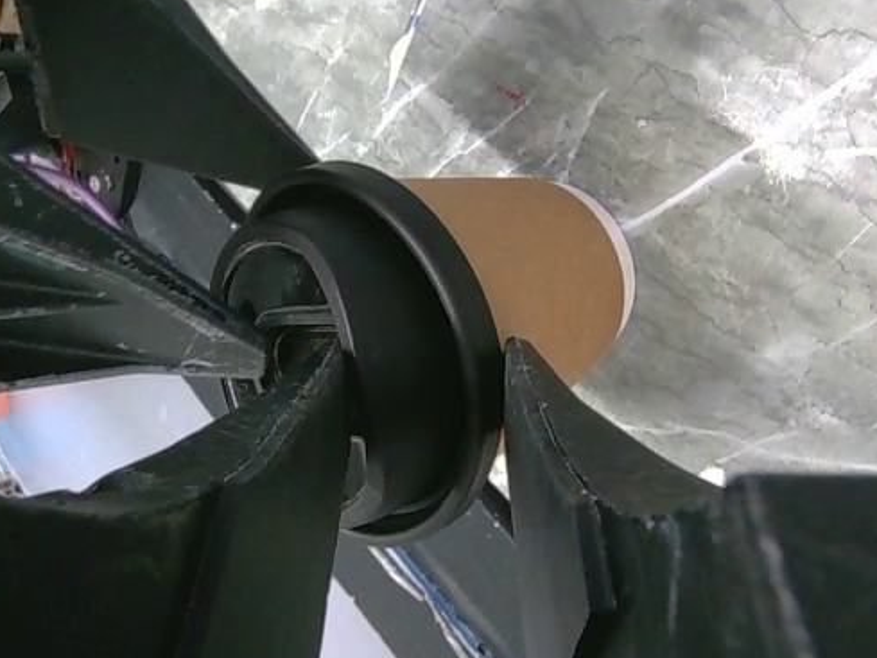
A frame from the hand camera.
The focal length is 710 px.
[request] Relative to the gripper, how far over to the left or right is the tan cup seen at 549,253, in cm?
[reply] 2.9 cm right, more or less.
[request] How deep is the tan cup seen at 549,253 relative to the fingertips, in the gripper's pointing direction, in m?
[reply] Around 0.033 m to go.
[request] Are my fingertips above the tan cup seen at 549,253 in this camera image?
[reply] No.
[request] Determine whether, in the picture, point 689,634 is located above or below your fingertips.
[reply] Point 689,634 appears below the fingertips in the picture.
